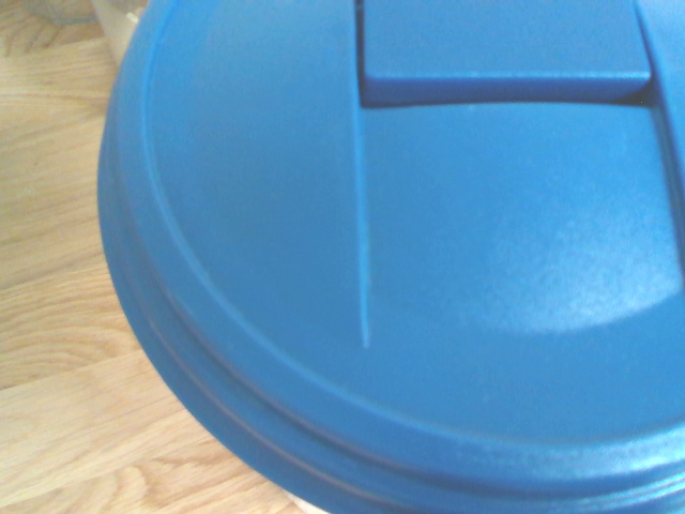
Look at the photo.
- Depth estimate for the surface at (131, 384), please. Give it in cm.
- Depth: 29.1 cm.
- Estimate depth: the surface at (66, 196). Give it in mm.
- I'd say 332 mm.
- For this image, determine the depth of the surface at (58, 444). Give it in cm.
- I'd say 27.7 cm.
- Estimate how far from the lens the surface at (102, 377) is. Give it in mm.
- Depth: 291 mm.
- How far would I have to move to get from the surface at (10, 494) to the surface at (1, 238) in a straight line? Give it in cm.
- About 12.1 cm, straight-line.
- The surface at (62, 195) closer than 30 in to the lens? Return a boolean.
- true
